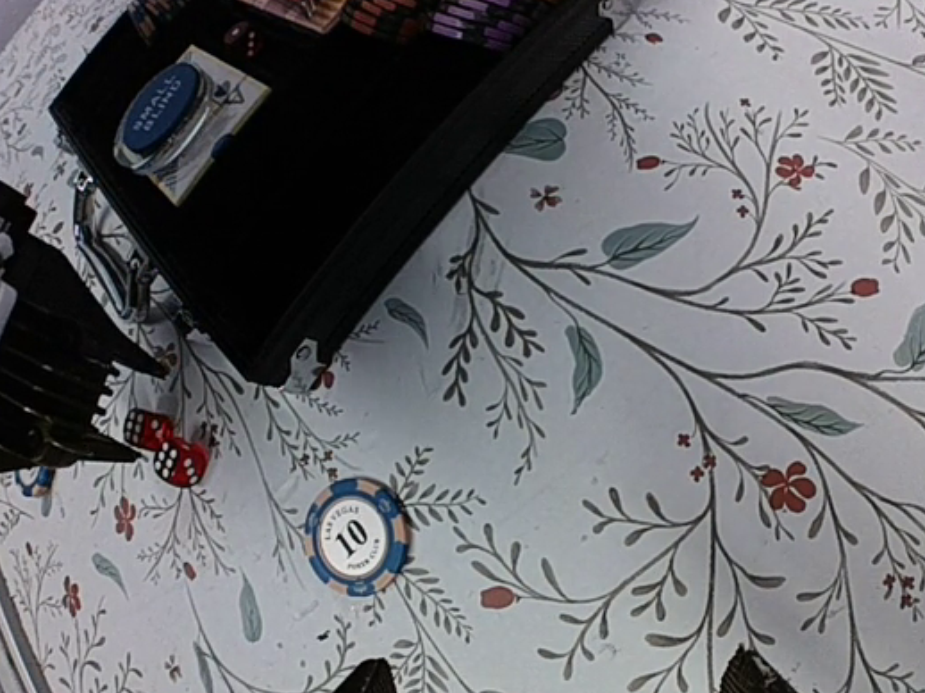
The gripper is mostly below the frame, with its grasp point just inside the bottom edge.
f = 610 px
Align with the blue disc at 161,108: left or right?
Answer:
left
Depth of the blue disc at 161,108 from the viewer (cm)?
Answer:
21.8 cm
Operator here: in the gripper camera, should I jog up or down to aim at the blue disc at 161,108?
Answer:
up
